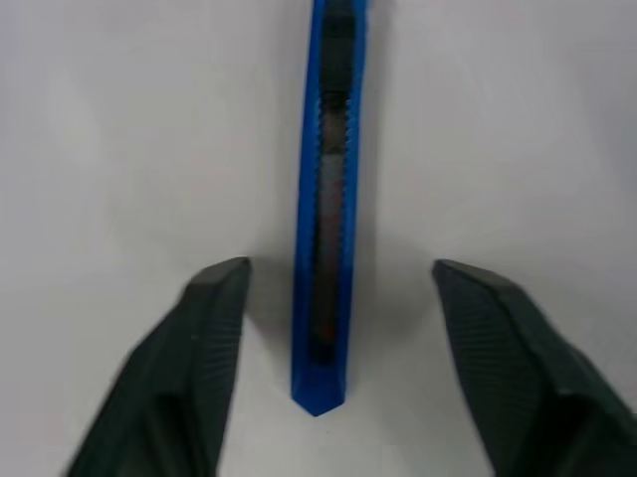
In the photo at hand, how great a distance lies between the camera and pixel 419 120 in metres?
0.098

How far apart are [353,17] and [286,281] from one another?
0.221 feet

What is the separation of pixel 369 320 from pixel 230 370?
0.118ft

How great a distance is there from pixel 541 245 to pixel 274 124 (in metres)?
0.074

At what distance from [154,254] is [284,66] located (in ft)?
0.200

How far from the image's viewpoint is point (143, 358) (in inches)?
2.57

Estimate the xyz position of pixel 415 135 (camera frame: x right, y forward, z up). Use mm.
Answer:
(24, 99, 26)

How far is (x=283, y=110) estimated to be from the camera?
4.05 inches

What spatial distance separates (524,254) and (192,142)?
0.296ft

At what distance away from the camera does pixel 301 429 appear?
9.8cm

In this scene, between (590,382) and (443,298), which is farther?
(443,298)

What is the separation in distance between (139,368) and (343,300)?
0.049 meters

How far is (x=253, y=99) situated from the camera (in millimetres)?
104

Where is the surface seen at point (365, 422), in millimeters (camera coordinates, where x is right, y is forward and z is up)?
(12, 97, -46)

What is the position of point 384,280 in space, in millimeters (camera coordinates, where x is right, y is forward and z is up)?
(17, 98, -10)

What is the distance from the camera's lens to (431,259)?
0.098 metres

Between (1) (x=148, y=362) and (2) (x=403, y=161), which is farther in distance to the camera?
(2) (x=403, y=161)

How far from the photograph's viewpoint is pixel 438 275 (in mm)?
99

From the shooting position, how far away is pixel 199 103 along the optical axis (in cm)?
10.6

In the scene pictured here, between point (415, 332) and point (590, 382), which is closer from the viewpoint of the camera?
point (590, 382)

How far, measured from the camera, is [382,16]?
0.323ft
